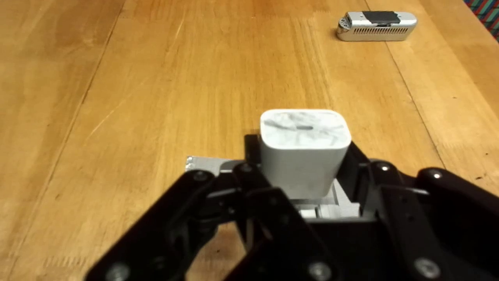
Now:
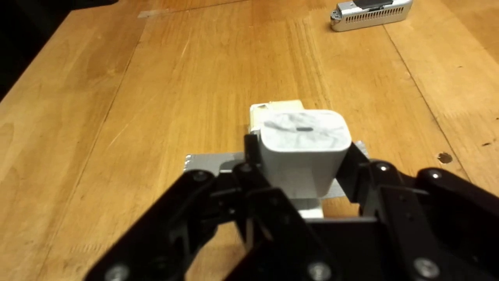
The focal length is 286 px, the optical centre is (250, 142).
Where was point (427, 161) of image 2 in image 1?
hidden
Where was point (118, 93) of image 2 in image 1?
[99, 70]
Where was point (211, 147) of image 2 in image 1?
[214, 151]
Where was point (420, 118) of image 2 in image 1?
[422, 144]
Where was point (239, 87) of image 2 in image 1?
[243, 85]
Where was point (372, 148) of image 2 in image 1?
hidden
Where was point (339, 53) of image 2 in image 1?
[345, 64]
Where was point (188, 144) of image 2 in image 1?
[188, 144]
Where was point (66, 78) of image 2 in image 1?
[28, 40]
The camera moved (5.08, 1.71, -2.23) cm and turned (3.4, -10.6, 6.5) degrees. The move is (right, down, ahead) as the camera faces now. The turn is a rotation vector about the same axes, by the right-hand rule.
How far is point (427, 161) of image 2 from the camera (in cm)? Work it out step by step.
In image 1: hidden, so can't triangulate
Estimated depth ≈ 21.5 cm
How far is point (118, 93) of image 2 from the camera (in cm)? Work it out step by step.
In image 1: (99, 70)
Lens distortion: small
Without the rotation = (99, 70) rotated by (-3.4, 10.6, -6.5) degrees = (157, 106)
Disparity in x = 157 - 118 = 39 px
Pixels from centre = 157 - 250 = -93 px
Depth = (focal length × move right - pixels from centre × move ahead) / disparity = (286 × 5.08 - (-93) × (-2.23)) / 39 = (1452.88 - 207.39) / 39 = 1245.49 / 39 = 31.9 cm
